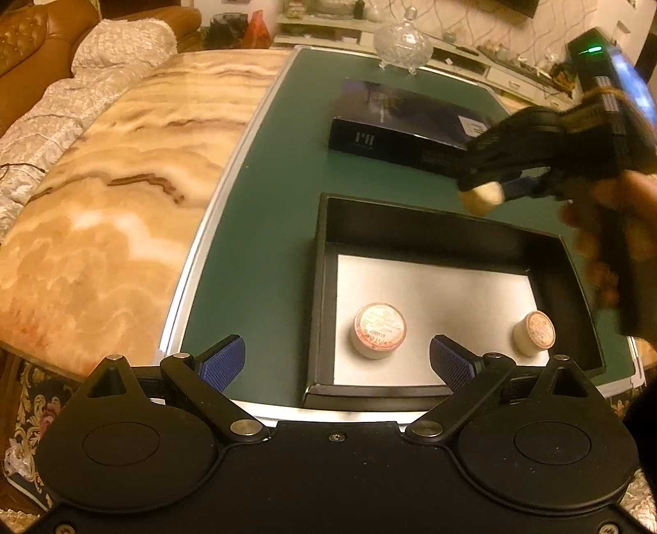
Measured in 3D, the distance from pixel (517, 101) to pixel (207, 21) is 7.5 ft.
The actual distance between pixel (570, 388) and pixel (478, 31) is close to 8.4 ft.
The camera sees pixel (343, 13) at a depth of 4.9 ft.
The camera's distance to pixel (517, 101) comes out to 5.7 ft.
In this photo, of pixel (478, 31) and pixel (563, 290), the more distant one is pixel (478, 31).
In this image, pixel (207, 21) is behind pixel (570, 388) by roughly 4.6 ft.
